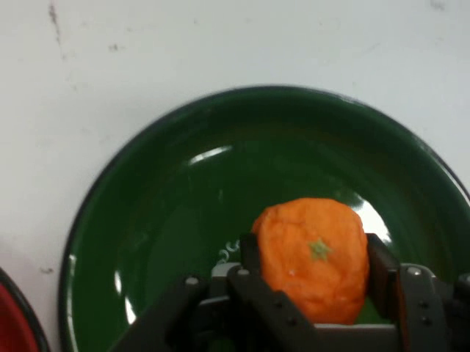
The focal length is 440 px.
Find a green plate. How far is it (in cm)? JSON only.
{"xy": [165, 213], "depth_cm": 26.1}
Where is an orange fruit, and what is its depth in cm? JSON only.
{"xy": [312, 238], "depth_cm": 16.2}
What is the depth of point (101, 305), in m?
0.234
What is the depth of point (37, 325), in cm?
21.7
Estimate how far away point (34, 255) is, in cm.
26.5
